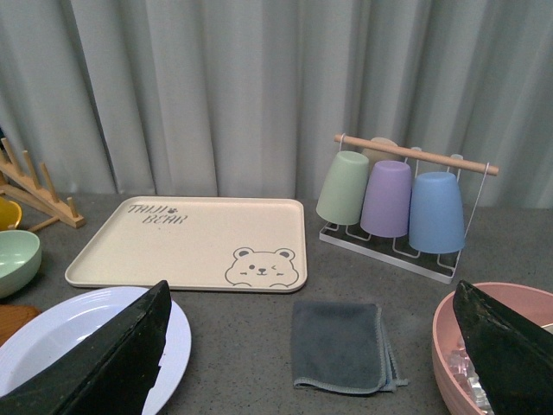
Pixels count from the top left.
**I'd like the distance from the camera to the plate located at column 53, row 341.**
0.411 m

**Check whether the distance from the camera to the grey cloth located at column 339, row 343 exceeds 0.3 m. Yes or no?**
yes

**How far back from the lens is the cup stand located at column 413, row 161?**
0.573 m

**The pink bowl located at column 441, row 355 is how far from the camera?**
0.319 m

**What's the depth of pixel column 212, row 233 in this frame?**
0.660 m

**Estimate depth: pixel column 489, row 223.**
0.701 m

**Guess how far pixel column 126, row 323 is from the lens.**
0.079 m

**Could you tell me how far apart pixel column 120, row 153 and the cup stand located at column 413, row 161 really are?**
0.586 m

